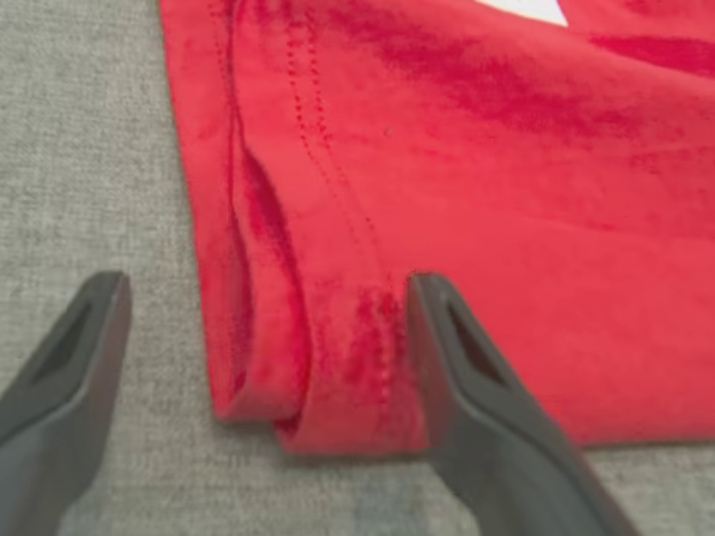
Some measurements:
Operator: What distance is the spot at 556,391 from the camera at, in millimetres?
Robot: About 125 millimetres
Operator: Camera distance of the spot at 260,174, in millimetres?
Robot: About 127 millimetres
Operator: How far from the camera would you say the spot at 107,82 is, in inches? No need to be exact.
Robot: About 6 inches
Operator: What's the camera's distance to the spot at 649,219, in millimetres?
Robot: About 157 millimetres
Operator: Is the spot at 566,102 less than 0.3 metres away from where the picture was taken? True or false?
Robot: True
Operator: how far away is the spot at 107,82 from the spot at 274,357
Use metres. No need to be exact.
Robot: About 0.08 metres
